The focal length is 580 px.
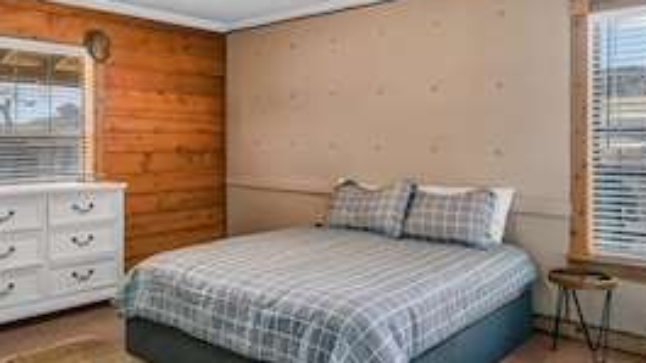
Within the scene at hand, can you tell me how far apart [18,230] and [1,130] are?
0.90 meters

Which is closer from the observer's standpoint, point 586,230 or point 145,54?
point 586,230

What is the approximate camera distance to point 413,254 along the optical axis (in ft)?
11.7

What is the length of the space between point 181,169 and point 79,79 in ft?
4.37

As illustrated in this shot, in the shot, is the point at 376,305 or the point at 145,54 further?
the point at 145,54

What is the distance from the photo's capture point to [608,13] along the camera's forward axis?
3855mm

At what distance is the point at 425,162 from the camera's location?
15.0ft

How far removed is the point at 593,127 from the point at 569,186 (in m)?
0.39

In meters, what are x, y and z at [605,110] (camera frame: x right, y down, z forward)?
(1.67, -0.46, 3.96)

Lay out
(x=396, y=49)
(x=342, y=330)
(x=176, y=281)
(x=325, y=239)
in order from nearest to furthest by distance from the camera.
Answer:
(x=342, y=330), (x=176, y=281), (x=325, y=239), (x=396, y=49)

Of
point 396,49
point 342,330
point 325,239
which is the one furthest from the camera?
point 396,49

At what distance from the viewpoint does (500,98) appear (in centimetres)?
419

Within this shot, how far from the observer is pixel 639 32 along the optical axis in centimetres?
384

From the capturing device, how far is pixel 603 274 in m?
3.94

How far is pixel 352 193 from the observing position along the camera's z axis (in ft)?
14.7

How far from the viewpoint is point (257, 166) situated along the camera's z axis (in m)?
5.55

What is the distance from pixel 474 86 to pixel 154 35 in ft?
8.90

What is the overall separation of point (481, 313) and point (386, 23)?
2391 mm

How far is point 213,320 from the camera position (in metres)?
2.70

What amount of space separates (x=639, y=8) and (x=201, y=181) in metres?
3.67

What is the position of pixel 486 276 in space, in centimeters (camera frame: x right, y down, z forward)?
(83, 50, 342)

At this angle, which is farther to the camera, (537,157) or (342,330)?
(537,157)

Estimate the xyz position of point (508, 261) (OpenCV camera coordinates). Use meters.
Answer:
(1.04, 0.46, 3.78)
